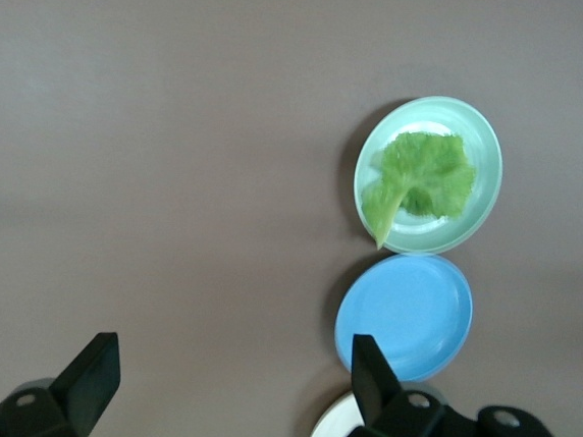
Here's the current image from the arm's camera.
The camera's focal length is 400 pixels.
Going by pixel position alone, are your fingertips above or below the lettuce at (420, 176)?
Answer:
Below.
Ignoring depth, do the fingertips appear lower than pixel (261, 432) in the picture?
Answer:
No.
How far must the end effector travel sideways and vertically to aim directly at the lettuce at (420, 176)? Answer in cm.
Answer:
Right: 21.2 cm and up: 7.1 cm.
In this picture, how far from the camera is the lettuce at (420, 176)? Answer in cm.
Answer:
49.7 cm.
